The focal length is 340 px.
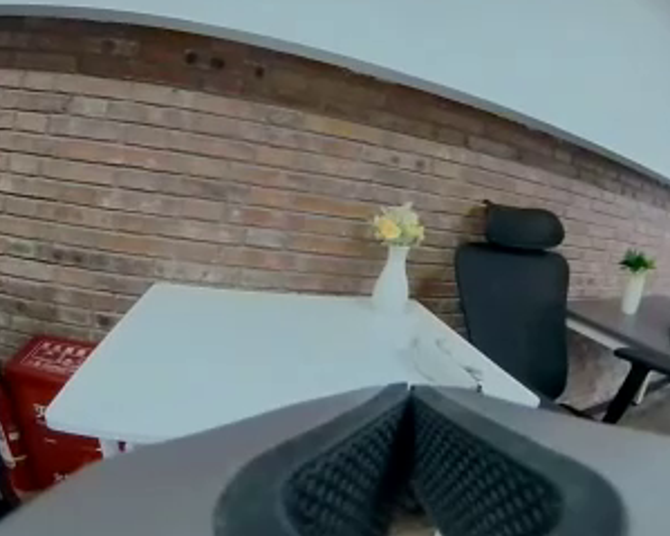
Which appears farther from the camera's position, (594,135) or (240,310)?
(594,135)

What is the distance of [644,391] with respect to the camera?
1.67 meters

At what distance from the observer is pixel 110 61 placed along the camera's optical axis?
774 mm

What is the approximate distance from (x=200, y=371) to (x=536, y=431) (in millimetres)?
607

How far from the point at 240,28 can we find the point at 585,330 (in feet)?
4.99

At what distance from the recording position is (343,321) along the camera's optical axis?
2.921 ft

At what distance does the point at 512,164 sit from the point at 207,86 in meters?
1.05

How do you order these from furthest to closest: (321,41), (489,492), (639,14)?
(639,14) → (321,41) → (489,492)

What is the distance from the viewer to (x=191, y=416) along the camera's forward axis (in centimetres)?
47.5

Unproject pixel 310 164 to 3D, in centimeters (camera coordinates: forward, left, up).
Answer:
(96.0, 7.7, 29.7)

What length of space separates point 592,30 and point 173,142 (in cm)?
154.7

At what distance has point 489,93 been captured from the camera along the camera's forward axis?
86.4 cm

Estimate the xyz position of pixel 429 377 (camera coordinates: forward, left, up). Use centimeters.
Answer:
(61.0, -16.9, -20.9)

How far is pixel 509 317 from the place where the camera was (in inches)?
39.70

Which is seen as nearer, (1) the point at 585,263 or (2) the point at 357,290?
(2) the point at 357,290

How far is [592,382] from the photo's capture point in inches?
61.30

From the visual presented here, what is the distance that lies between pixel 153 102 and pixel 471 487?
1050mm

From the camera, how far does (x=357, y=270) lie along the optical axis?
3.516 feet

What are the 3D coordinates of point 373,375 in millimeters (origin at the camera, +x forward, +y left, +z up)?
(640, -68, -206)

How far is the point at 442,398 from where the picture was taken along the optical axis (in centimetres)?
10.0

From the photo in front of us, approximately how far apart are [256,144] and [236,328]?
19.59 inches

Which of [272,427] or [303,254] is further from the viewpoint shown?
[303,254]

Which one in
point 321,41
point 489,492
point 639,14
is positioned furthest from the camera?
point 639,14
